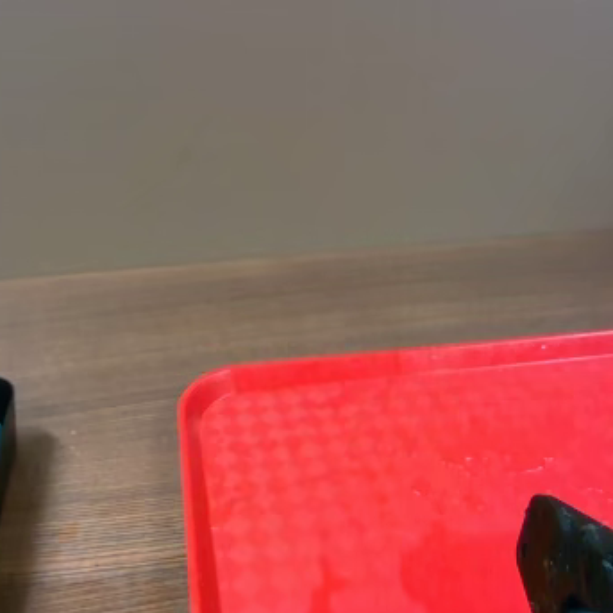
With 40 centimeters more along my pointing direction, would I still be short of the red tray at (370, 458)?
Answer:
no
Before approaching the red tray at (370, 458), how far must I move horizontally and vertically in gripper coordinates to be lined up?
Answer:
right by 8.5 centimeters, down by 15.5 centimeters
